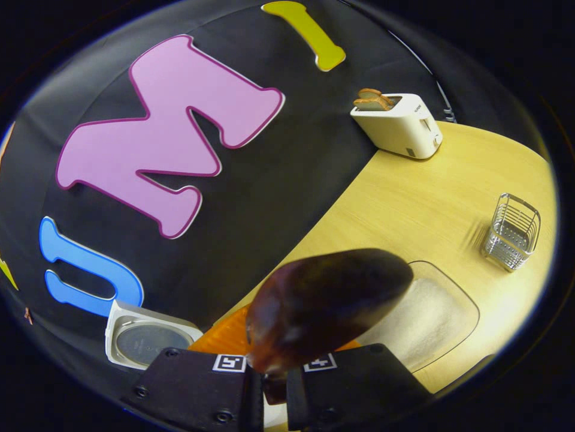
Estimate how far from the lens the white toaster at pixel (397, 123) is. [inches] 13.2 in
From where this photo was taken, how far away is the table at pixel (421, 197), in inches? 14.4 in
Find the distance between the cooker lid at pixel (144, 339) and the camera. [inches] 8.9 in
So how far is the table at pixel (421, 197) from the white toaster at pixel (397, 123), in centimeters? 19.3 cm
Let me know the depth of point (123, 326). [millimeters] 202 mm
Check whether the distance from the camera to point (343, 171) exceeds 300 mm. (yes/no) yes
